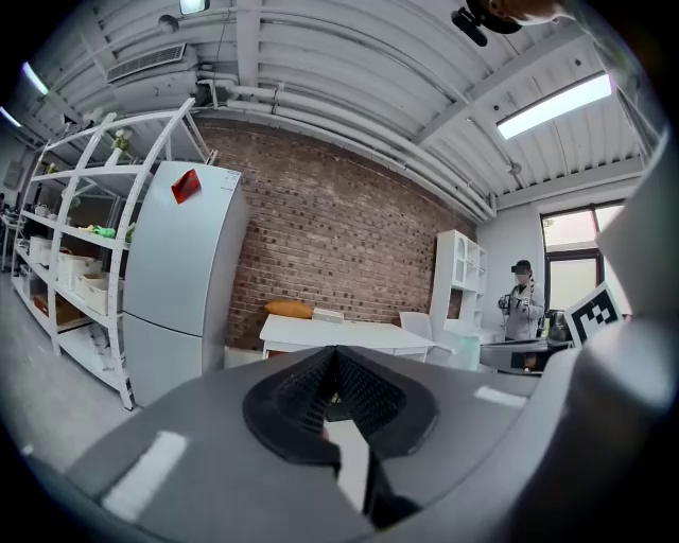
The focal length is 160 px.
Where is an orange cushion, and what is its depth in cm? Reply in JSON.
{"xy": [289, 308], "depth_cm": 117.7}
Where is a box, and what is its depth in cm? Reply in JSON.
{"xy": [326, 315], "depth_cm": 124.6}
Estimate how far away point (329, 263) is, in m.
1.480
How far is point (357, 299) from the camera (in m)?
1.567
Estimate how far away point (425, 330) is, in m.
1.627
